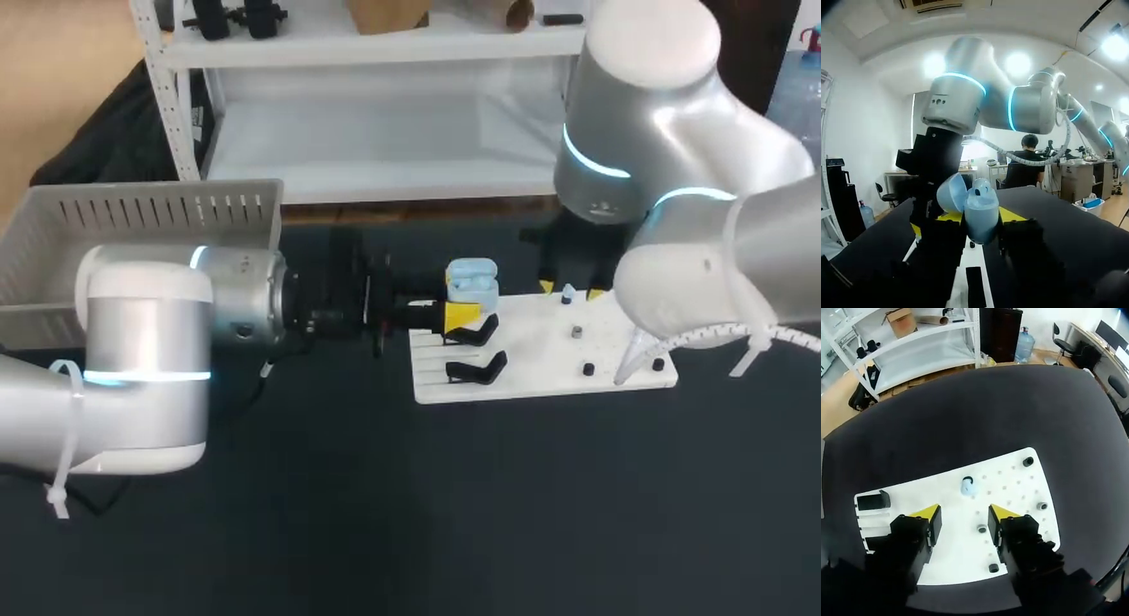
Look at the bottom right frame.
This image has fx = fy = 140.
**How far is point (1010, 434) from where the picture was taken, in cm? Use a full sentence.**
From the viewpoint of this photo, point (1010, 434) is 19 cm away.

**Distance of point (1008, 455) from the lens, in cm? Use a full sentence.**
The camera is separated from point (1008, 455) by 18 cm.

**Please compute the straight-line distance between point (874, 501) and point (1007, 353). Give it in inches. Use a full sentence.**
The direct distance between point (874, 501) and point (1007, 353) works out to 64 in.

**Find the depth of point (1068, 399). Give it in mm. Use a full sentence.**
From where the picture was taken, point (1068, 399) is about 210 mm away.

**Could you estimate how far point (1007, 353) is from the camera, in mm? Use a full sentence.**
The depth of point (1007, 353) is 1084 mm.

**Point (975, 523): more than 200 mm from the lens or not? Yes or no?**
No.

